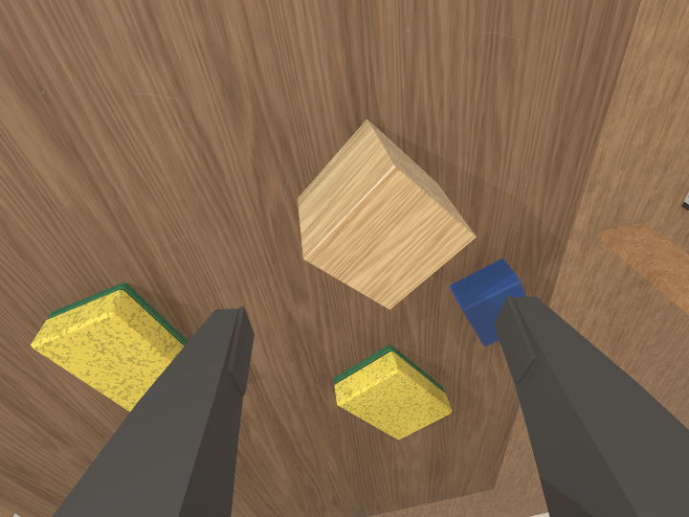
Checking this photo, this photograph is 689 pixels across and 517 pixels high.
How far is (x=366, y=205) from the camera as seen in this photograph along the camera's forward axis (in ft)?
0.531

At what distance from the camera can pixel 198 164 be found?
201 millimetres

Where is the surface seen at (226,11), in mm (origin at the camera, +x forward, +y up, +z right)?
(162, 105, -50)

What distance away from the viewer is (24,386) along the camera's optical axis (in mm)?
284

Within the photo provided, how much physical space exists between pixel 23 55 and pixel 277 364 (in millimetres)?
243

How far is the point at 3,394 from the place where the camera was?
286 mm

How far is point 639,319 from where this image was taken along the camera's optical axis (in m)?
1.931

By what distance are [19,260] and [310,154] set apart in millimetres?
180

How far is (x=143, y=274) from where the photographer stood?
0.238 metres

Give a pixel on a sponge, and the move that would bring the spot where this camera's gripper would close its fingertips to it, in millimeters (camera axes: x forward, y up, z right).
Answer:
(111, 343), offset (95, -31, -152)

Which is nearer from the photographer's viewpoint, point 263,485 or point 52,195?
point 52,195

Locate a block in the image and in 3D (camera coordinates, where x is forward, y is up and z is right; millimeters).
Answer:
[378,219], at (167, 17, 15)

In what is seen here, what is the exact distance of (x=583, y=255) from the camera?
5.211 feet

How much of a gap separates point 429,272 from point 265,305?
0.128 m

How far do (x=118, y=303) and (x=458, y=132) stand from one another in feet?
0.723

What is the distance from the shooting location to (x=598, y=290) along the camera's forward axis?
5.724 feet

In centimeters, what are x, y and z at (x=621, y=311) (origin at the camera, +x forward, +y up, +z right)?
(186.9, -26.1, 136.3)

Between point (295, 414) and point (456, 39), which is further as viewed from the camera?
point (295, 414)

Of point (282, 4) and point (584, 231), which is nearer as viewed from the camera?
point (282, 4)
